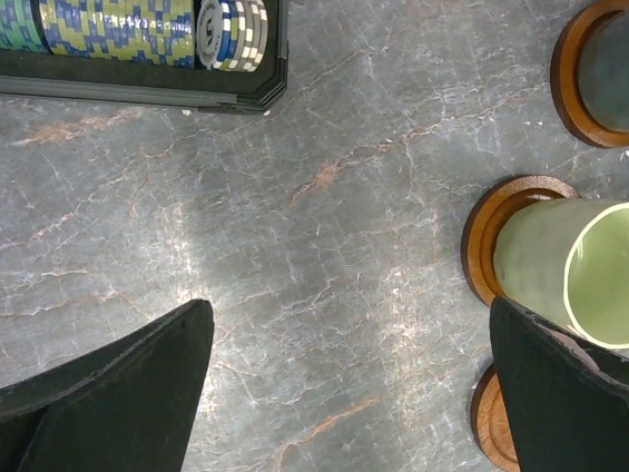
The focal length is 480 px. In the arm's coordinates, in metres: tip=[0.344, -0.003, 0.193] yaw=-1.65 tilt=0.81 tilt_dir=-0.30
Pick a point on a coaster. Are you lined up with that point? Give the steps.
Coaster: pixel (591, 133)
Where the gripper would land if it went straight down: (291, 249)
Gap right in the picture ≈ 0.224 m
Gap up in the picture ≈ 0.083 m
Picture right, in the arm's axes = (cos(yaw), sin(yaw)) = (cos(-1.65), sin(-1.65)) = (-0.079, -0.997)
Picture up, in the arm's axes = (-sin(yaw), cos(yaw)) = (0.997, -0.079)
Move = gap right × picture right + gap up × picture up = 0.224 × (-0.079, -0.997) + 0.083 × (0.997, -0.079) = (0.065, -0.230) m
New position = tip + move = (0.344, -0.003) + (0.065, -0.230) = (0.409, -0.233) m
Distance to move = √(0.065² + (-0.230)²) = 0.239 m
Lined up (within 0.02 m)? 0.239 ≥ 0.02, so no
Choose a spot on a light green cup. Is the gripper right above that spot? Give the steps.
Light green cup: pixel (591, 258)
Where the gripper would land if it went straight down: (291, 249)
Gap right in the picture ≈ 0.215 m
Gap up in the picture ≈ -0.010 m
Picture right, in the arm's axes = (cos(yaw), sin(yaw)) = (cos(-1.65), sin(-1.65)) = (-0.079, -0.997)
Picture up, in the arm's axes = (-sin(yaw), cos(yaw)) = (0.997, -0.079)
Move = gap right × picture right + gap up × picture up = 0.215 × (-0.079, -0.997) + (-0.010) × (0.997, -0.079) = (-0.027, -0.214) m
New position = tip + move = (0.344, -0.003) + (-0.027, -0.214) = (0.317, -0.217) m
Distance to move = √((-0.027)² + (-0.214)²) = 0.216 m
Lined up (within 0.02 m)? 0.216 ≥ 0.02, so no
